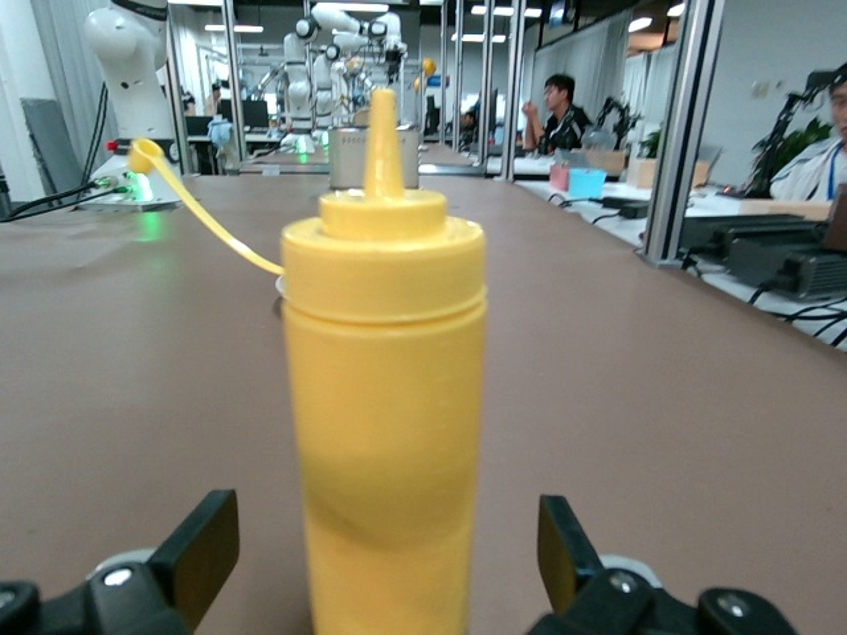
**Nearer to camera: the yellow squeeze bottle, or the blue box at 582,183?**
yellow squeeze bottle

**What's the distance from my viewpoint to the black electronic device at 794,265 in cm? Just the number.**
63.9

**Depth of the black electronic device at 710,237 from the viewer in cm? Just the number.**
81.2

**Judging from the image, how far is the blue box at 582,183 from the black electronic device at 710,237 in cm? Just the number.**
81.1

